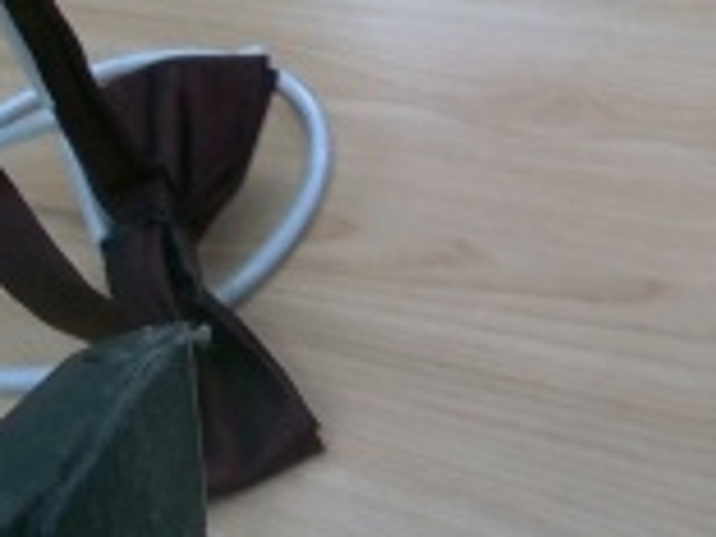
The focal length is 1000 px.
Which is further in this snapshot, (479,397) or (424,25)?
(424,25)

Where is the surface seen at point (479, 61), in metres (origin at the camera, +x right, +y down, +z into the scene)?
(0.038, -0.063, 0.307)

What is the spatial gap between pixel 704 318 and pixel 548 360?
0.037 metres

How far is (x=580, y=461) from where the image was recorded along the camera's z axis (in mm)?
204

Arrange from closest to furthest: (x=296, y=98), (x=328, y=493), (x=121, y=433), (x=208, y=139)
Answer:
(x=121, y=433) → (x=328, y=493) → (x=208, y=139) → (x=296, y=98)

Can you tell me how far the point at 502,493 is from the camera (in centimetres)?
20.4

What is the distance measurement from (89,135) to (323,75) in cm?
10.0

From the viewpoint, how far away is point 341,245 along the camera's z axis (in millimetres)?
267

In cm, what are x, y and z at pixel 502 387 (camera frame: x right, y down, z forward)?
(3.3, 2.7, 22.2)

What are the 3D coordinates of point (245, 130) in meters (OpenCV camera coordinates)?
(-0.028, -0.035, 0.267)

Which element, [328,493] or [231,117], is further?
[231,117]

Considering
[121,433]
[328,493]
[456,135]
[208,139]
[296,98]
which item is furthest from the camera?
[296,98]

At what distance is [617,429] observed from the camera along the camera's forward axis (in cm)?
20.7

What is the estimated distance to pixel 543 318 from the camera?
9.17 inches

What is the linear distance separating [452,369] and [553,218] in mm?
53

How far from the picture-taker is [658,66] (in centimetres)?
28.6

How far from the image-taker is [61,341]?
268 millimetres

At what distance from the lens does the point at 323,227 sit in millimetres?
273

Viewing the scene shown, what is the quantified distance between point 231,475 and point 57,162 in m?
0.146

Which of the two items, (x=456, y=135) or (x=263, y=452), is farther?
(x=456, y=135)

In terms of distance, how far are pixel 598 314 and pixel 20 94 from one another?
8.30 inches

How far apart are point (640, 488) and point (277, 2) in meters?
0.227

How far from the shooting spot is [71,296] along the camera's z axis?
0.204 m
